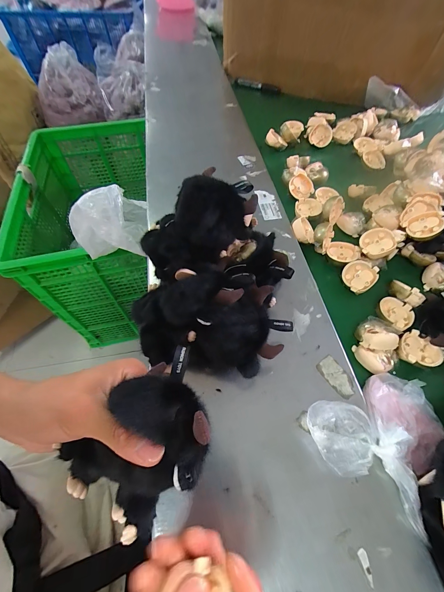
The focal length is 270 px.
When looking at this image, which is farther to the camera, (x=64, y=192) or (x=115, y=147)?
(x=64, y=192)

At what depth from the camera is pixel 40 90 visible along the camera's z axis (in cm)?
115.9

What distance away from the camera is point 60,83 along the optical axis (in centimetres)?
116.0

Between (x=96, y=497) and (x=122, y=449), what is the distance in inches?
10.49

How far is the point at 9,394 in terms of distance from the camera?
203mm

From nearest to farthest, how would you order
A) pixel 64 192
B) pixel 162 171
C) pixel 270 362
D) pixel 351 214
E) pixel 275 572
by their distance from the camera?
1. pixel 275 572
2. pixel 270 362
3. pixel 351 214
4. pixel 162 171
5. pixel 64 192

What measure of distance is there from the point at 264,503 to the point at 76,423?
7.56 inches

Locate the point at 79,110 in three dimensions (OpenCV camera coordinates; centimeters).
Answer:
(-62.3, -81.3, 117.2)

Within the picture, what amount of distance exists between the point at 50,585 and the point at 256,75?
112.5 cm

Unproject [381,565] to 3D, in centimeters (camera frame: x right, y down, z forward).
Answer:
(13.7, 23.0, 22.9)

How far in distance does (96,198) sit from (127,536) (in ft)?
1.378

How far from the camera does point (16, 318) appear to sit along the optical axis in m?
0.963

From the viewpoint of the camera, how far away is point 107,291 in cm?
80.8

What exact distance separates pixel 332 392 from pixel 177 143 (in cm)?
61.3

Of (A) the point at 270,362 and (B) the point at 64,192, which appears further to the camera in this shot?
(B) the point at 64,192

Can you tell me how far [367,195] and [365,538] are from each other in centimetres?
50.2

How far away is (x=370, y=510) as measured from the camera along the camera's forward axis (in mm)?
248

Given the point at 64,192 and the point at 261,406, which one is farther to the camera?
the point at 64,192

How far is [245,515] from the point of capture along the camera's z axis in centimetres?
24.8

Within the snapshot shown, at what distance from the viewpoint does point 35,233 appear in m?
0.828

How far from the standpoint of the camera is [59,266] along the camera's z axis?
66.9 centimetres

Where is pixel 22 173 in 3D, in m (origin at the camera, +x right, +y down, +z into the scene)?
(-0.593, -0.365, 0.797)

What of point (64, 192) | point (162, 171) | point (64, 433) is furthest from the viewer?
point (64, 192)
